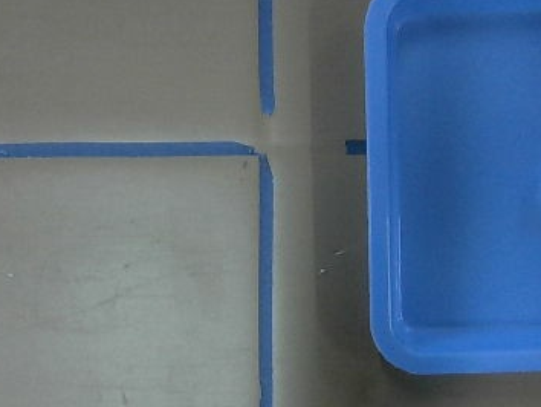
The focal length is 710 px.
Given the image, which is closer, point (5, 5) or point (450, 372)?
point (450, 372)

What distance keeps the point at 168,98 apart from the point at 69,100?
0.231ft

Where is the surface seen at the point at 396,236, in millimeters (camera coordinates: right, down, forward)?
(89, 23, 499)

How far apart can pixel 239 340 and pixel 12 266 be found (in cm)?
17.2

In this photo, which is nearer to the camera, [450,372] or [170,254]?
[450,372]

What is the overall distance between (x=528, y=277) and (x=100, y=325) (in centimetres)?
31.0

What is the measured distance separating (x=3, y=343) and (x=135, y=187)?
0.496 ft

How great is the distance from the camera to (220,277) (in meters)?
0.51

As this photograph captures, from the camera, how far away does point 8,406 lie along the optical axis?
51.9 centimetres

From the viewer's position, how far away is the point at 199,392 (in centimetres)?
51.4

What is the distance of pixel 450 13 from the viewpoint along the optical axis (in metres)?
0.49

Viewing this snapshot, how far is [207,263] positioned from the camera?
0.51 meters

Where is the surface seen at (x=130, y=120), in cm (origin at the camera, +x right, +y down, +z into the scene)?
(-9.9, -5.9, 50.5)

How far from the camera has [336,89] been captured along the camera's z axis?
1.637 feet

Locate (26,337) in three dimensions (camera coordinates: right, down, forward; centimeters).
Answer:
(-17.8, 9.8, 51.6)

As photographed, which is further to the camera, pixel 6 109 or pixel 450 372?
pixel 6 109

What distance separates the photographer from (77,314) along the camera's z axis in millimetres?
513

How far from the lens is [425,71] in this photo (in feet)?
1.63

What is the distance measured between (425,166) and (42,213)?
27.5 cm

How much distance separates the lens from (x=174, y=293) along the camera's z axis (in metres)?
0.51

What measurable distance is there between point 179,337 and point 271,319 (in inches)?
2.68
